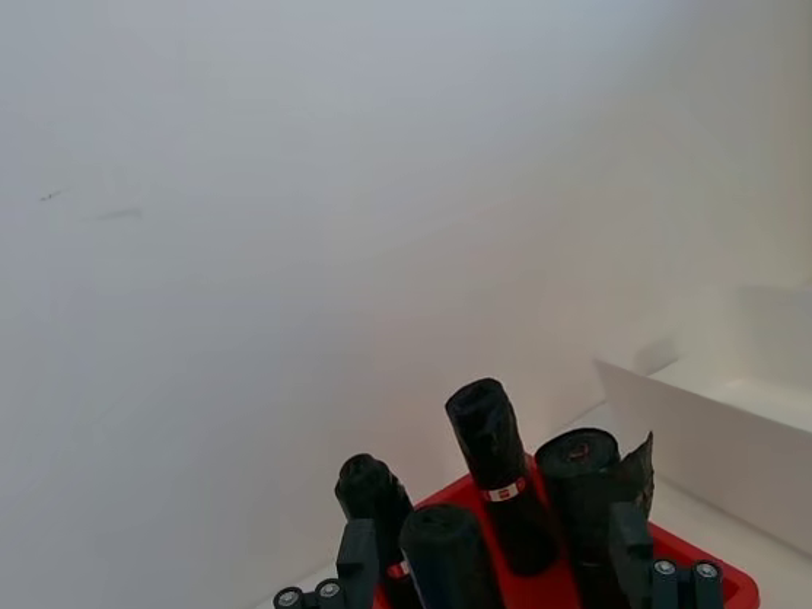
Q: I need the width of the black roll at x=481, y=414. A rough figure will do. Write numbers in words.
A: four centimetres
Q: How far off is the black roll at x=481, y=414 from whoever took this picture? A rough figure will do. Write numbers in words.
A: thirty-nine centimetres
